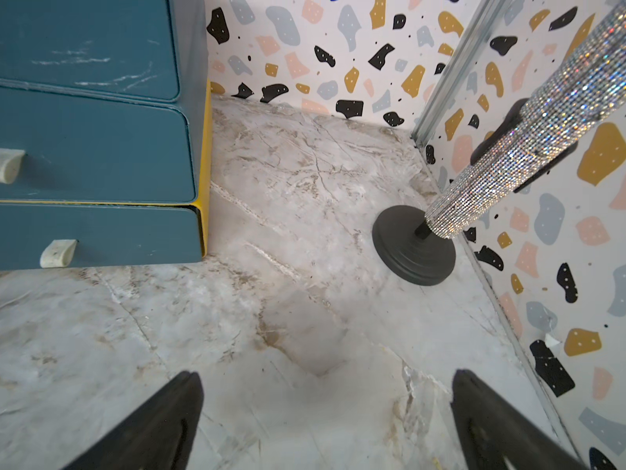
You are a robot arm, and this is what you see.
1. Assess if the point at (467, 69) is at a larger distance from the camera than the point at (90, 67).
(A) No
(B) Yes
B
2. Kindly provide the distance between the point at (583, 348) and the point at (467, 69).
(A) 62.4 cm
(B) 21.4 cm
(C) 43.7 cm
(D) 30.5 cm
C
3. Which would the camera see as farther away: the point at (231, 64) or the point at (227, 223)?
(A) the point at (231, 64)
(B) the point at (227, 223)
A
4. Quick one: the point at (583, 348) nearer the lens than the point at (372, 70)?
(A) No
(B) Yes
B
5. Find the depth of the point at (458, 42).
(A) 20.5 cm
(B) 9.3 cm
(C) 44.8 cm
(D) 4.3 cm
C
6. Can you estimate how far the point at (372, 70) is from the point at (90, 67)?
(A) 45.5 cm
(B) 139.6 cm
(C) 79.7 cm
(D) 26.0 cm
A
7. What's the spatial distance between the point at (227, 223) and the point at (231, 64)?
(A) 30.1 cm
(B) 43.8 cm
A
